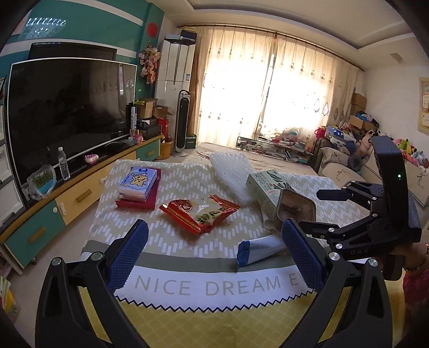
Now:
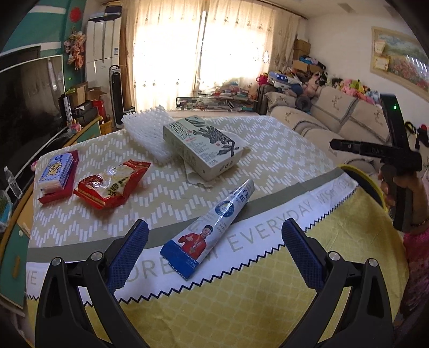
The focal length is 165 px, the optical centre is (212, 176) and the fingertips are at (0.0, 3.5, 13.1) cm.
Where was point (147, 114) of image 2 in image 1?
[232, 157]
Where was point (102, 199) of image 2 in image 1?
[197, 225]
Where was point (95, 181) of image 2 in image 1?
[185, 206]
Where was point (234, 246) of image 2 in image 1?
[293, 282]
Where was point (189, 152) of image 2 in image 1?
[269, 203]
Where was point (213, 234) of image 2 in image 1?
[280, 271]
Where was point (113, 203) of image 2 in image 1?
[203, 230]
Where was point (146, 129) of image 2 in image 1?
[230, 170]
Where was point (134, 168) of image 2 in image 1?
[221, 205]
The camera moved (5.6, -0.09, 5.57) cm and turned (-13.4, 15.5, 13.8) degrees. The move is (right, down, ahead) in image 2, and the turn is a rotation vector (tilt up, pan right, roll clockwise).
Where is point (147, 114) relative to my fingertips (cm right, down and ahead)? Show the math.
Same point in image 1: (232, 157)
Lens distortion: too large to triangulate
Depth by eye ≈ 29.3 cm
Right of the camera ≈ -13.1 cm
Down from the camera ≈ -12.3 cm
From the fingertips = (right, down, depth) − fingertips = (-13.1, -12.3, 29.3) − (0.0, 3.5, 13.1) = (-13.1, -15.8, 16.2) cm
Between the fingers? no
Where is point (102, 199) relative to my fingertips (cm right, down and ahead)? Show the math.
Same point in image 1: (197, 225)
Lens distortion: too large to triangulate
Depth by eye ≈ 15.3 cm
Right of the camera ≈ -12.4 cm
Down from the camera ≈ 2.6 cm
From the fingertips = (right, down, depth) − fingertips = (-12.4, 2.6, 15.3) − (0.0, 3.5, 13.1) = (-12.4, -0.9, 2.2) cm
Between the fingers? no
